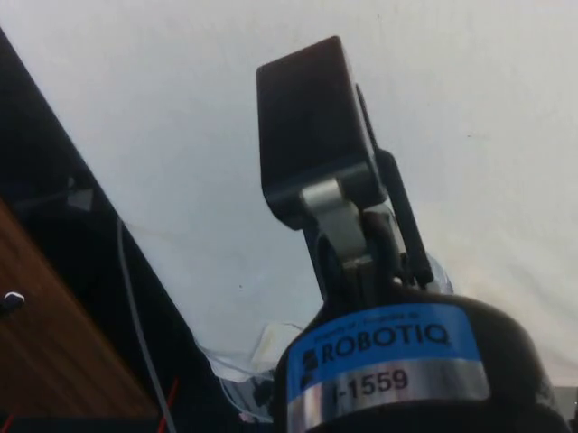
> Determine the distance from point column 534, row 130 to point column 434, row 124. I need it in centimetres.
9.9 cm
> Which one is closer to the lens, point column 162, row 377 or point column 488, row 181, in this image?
point column 488, row 181
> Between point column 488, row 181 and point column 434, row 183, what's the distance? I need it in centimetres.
5.7 cm
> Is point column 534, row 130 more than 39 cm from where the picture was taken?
yes
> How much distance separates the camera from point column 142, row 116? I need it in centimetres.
63.1 cm
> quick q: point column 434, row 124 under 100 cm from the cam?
yes
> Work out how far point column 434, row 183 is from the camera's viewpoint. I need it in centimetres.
63.2 cm
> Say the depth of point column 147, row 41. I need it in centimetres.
56.9 cm
